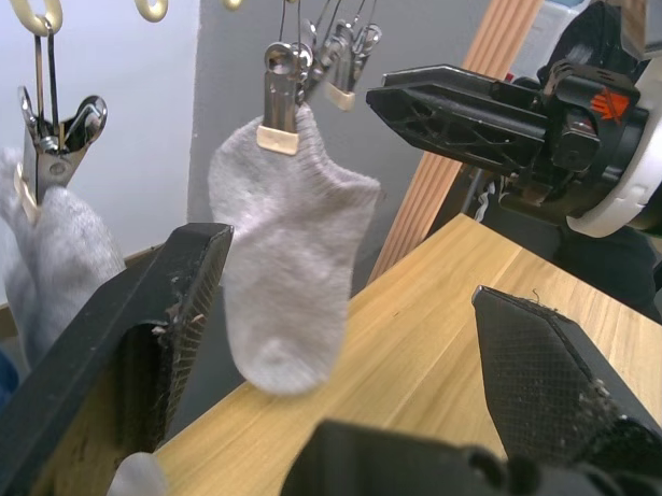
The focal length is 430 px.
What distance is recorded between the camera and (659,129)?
0.14 metres

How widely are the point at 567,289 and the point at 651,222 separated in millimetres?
434

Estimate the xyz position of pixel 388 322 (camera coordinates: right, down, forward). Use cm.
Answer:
(5.5, 7.2, 41.2)

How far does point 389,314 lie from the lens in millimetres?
423

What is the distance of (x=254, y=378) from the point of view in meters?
0.30

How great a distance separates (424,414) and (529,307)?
0.910ft

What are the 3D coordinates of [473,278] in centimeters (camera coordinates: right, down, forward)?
(16.3, 3.5, 49.0)

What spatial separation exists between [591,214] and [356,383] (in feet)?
0.79

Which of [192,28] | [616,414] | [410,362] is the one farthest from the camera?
[192,28]

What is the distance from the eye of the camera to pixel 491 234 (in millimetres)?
582

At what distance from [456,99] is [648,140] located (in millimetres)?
64

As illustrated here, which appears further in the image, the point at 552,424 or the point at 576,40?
the point at 576,40

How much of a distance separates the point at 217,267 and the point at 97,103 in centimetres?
11.1

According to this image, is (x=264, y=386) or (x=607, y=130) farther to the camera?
(x=264, y=386)

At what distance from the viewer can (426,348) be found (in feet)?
1.27

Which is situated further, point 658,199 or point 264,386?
point 264,386

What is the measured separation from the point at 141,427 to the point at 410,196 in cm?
53.1

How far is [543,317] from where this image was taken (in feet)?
0.26

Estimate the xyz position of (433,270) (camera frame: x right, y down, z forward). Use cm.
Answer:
(11.9, 2.7, 49.6)

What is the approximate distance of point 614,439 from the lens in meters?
0.06

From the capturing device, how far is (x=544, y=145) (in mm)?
148

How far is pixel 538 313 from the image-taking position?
3.15 inches

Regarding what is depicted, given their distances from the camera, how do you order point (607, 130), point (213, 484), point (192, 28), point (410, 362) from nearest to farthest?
1. point (607, 130)
2. point (213, 484)
3. point (410, 362)
4. point (192, 28)
